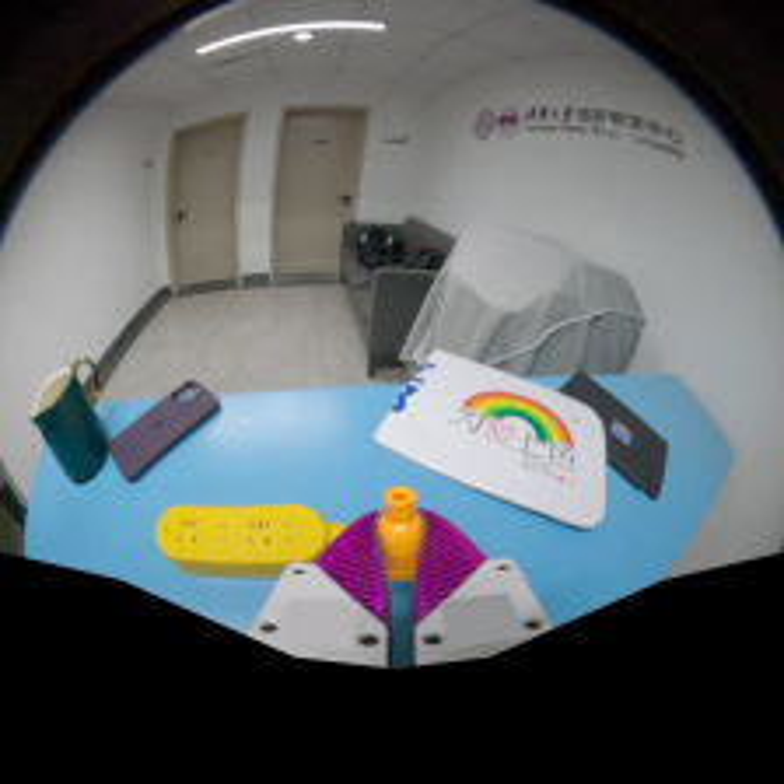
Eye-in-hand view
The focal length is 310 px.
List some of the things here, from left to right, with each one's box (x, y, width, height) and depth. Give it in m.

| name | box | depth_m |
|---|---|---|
| purple phone case | [108, 382, 112, 98] | 0.282 |
| yellow power strip | [154, 504, 192, 74] | 0.198 |
| beige door | [168, 119, 74, 171] | 2.116 |
| beige door | [273, 108, 95, 168] | 2.392 |
| gray sofa | [340, 217, 115, 161] | 1.605 |
| black bag | [357, 228, 49, 42] | 2.316 |
| white rainbow bag | [374, 350, 232, 178] | 0.347 |
| white cloth cover | [399, 224, 245, 150] | 0.714 |
| black bag | [402, 248, 42, 22] | 1.964 |
| black laptop | [560, 371, 108, 126] | 0.367 |

